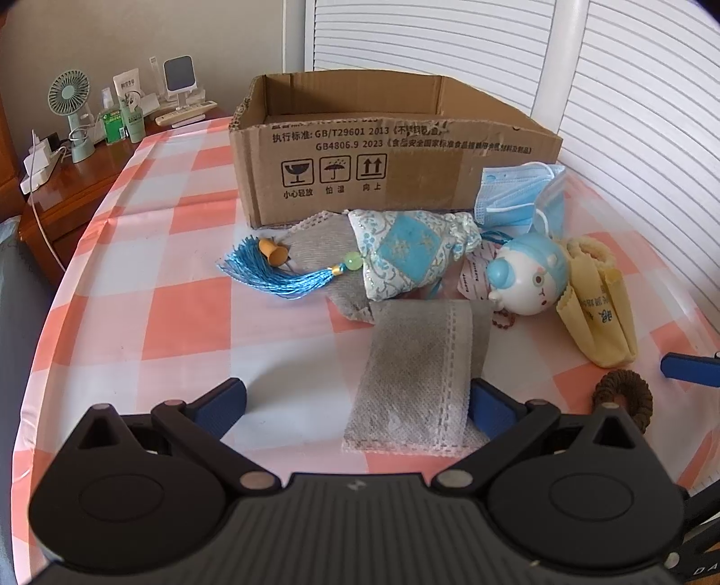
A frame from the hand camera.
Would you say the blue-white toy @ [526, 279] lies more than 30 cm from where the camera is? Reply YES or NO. NO
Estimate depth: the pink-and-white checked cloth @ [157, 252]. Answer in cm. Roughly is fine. Close to 21 cm.
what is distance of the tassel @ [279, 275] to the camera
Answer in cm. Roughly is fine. The depth is 20 cm.
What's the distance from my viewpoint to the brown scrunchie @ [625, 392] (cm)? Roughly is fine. Estimated at 14 cm.
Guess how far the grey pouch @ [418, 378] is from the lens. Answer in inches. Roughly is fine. Roughly 6 in from the viewpoint.
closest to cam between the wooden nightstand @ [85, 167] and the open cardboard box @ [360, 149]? The open cardboard box is closest.
